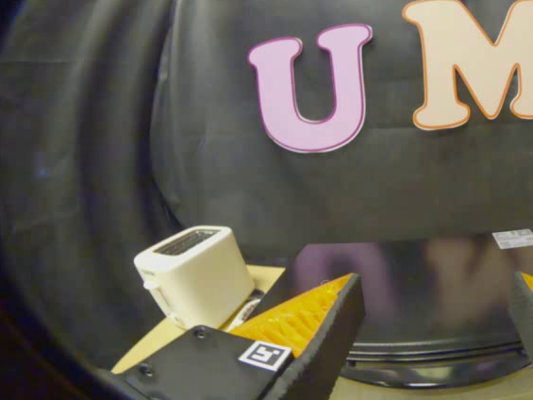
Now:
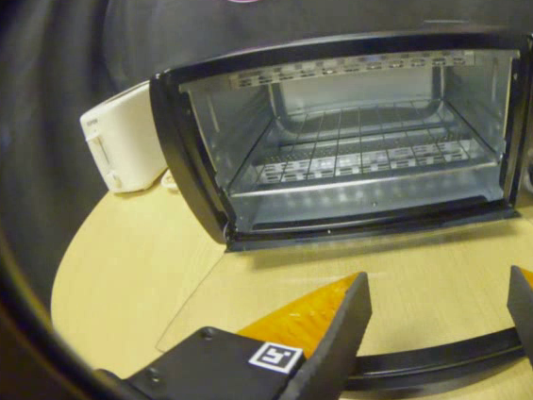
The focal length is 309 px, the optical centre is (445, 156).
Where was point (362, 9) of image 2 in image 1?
[423, 173]
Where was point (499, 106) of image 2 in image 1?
out of view
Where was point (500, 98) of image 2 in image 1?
out of view
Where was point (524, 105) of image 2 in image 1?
out of view
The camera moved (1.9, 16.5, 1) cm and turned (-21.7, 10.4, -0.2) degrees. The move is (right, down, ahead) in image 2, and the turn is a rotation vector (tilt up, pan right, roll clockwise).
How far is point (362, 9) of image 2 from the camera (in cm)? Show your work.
In image 1: (423, 173)
Lens distortion: too large to triangulate
Estimated depth ≈ 58.0 cm
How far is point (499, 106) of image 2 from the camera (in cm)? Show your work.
In image 1: out of view, so can't triangulate
Estimated depth ≈ 25.9 cm
